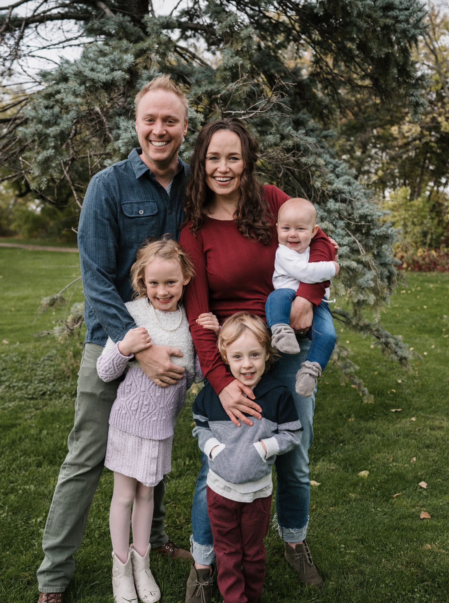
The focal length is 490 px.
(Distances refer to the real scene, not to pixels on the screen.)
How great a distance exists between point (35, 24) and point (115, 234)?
309 cm

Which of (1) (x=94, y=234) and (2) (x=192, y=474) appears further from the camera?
(2) (x=192, y=474)

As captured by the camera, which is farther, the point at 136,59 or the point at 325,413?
the point at 325,413

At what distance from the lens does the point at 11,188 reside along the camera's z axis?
69.8ft

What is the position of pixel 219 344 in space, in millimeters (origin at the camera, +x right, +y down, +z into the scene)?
(-21, 195, 2217)

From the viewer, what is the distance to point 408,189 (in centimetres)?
1439

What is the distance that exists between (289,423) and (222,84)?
2.48 m

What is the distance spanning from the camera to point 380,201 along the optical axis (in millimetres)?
3689

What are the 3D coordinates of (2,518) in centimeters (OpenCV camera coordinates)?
(-141, 138, 314)

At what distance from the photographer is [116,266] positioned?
2371mm

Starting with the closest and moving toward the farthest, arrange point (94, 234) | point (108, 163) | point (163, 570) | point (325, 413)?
point (94, 234) → point (163, 570) → point (108, 163) → point (325, 413)

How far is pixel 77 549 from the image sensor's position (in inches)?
99.3

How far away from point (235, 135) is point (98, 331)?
1135 mm

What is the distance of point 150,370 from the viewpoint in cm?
221

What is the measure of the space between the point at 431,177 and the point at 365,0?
14769 mm

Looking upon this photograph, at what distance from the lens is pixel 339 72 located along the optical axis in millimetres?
4840

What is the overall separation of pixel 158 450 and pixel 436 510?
6.85ft

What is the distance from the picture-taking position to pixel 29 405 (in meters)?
5.16

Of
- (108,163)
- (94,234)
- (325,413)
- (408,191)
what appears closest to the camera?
(94,234)

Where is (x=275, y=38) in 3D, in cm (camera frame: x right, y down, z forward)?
(45, -231, 431)

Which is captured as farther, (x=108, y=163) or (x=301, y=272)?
(x=108, y=163)

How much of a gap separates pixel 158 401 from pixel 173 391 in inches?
3.3

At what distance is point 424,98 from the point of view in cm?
419
